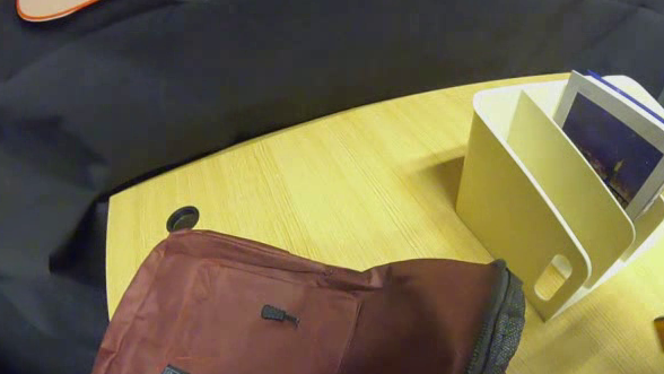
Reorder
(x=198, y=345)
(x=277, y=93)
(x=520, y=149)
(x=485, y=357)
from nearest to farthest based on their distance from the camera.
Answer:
(x=485, y=357) → (x=198, y=345) → (x=520, y=149) → (x=277, y=93)

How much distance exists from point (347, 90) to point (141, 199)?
1.362ft

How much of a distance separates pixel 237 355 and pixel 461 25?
64.1 cm

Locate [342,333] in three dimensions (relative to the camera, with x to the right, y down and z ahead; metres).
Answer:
(0.005, 0.151, 0.308)

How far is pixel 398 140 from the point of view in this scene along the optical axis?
0.63 meters

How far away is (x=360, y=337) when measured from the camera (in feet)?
0.97

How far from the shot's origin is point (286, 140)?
0.65m

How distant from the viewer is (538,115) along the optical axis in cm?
39.2

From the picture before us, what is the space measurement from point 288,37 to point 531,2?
1.438 feet

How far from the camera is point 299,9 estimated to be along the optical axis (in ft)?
1.52

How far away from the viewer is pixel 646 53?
70.3 cm

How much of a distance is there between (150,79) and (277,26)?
0.647 ft

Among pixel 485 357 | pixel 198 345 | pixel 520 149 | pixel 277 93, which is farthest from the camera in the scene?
pixel 277 93

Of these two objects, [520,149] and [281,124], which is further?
[281,124]

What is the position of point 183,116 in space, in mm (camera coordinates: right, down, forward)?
(-243, -133, 541)

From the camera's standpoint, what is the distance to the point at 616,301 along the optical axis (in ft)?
1.15

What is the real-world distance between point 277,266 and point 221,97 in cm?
33.6

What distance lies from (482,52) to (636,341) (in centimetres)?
63.6

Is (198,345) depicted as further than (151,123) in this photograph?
No

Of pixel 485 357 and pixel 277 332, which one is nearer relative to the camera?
pixel 485 357

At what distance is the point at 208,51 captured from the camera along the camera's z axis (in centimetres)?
46.9

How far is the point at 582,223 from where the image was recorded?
359 mm

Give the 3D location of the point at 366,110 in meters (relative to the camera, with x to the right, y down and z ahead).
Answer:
(0.061, -0.173, 0.704)
